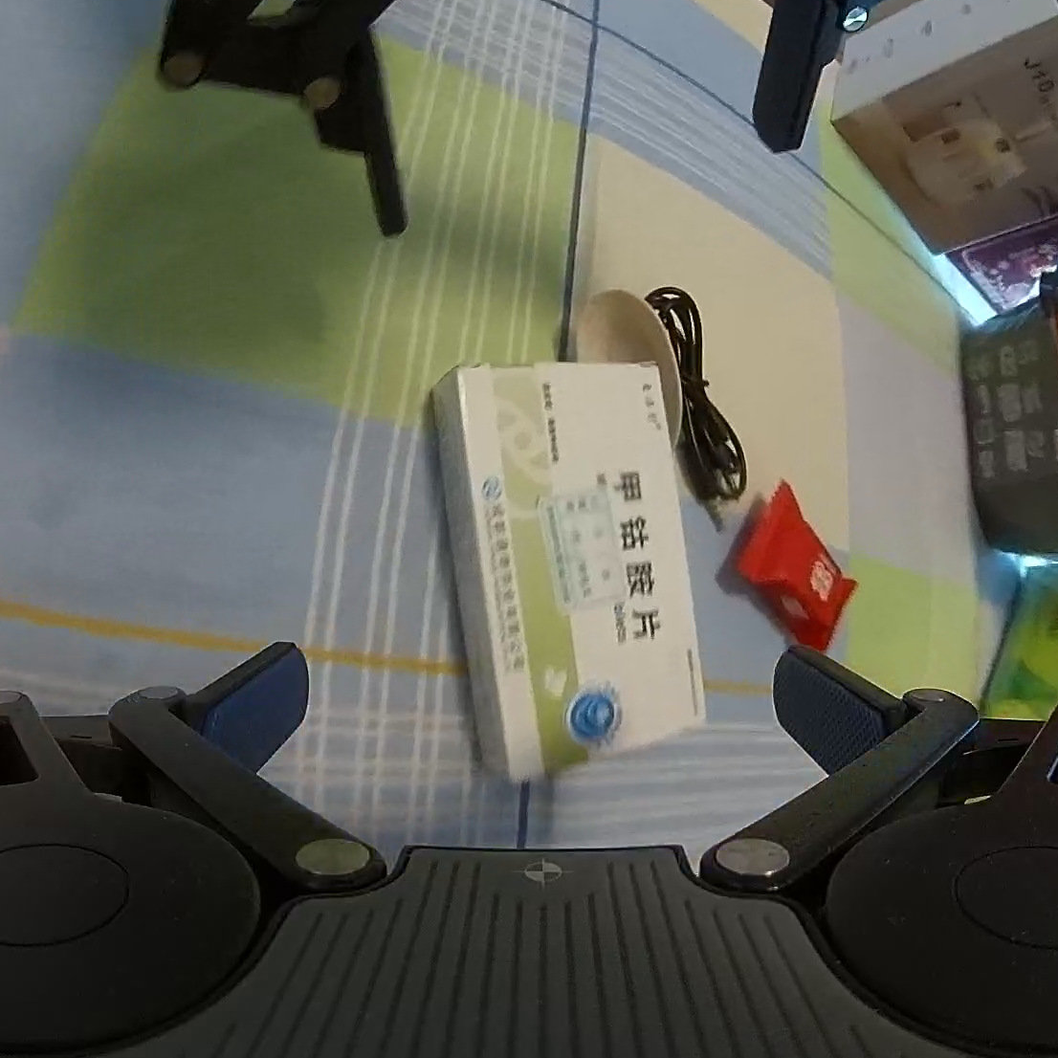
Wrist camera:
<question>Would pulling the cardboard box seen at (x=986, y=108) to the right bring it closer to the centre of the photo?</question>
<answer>no</answer>
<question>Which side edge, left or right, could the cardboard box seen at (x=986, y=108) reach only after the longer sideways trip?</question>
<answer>left</answer>
